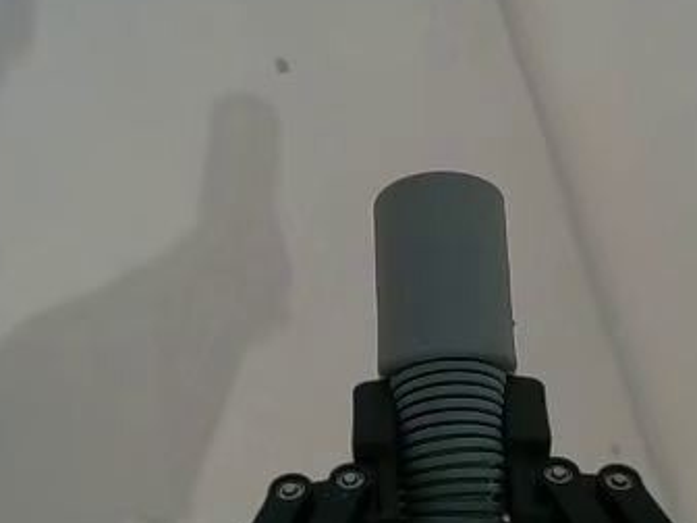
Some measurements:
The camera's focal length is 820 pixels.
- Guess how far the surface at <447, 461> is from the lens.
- approx. 15.6cm
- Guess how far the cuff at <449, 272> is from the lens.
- approx. 16.5cm
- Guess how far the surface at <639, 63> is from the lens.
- approx. 39.5cm
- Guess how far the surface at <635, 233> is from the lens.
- approx. 43.0cm
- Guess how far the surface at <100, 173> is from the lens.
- approx. 25.3cm
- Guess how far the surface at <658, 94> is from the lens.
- approx. 39.6cm
